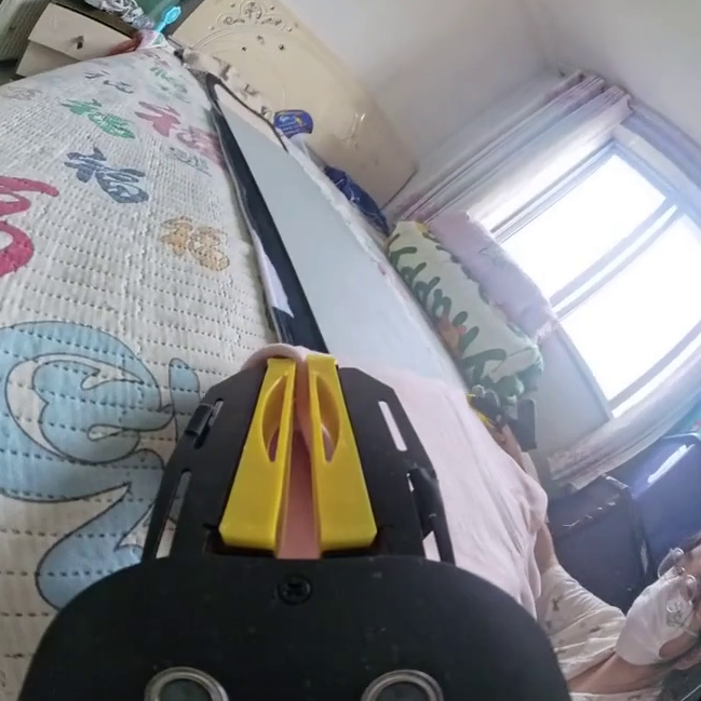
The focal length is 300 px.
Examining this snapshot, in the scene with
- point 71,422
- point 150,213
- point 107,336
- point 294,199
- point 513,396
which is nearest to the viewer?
point 71,422

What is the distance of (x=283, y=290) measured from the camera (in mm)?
367

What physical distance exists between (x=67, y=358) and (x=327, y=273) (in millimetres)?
456

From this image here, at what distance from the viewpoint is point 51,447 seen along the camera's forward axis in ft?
0.31

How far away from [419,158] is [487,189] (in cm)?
95.3

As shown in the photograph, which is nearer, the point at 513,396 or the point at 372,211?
the point at 513,396

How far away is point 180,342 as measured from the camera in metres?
0.20

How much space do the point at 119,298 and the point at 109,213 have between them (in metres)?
0.11

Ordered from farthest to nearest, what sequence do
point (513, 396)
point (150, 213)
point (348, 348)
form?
point (513, 396)
point (348, 348)
point (150, 213)

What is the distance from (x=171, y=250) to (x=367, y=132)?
2.86m

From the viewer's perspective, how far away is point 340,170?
231.5cm

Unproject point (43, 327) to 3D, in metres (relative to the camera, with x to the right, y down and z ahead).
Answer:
(-0.176, -0.014, 0.117)

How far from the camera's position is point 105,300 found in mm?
165

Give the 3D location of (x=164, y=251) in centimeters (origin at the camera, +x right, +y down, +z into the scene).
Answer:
(-17.2, -9.5, 24.1)

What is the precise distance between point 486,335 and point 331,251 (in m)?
1.08

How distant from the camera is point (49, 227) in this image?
14.4 cm

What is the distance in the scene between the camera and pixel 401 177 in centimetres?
285.3

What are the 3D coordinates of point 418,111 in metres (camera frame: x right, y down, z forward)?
(0.716, -2.217, 2.320)

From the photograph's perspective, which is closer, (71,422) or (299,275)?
(71,422)

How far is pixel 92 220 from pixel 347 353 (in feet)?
1.06

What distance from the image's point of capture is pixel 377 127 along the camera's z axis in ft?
7.74

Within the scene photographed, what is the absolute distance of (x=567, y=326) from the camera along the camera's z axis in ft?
6.64

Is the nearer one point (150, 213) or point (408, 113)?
point (150, 213)
